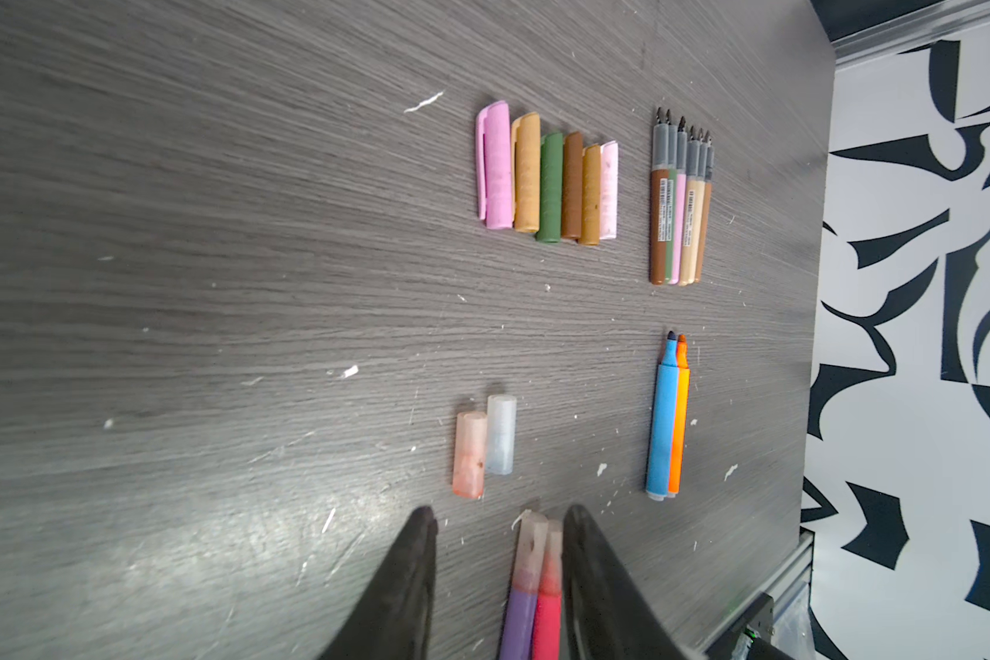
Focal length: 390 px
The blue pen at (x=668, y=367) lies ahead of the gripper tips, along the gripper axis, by 19.4 cm.
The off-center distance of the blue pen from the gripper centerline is 13.8 cm right.
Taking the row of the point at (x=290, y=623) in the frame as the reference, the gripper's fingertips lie above it.
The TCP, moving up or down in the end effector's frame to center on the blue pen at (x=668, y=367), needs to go 9.1 cm down.
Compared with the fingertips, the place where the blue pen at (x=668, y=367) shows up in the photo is higher.
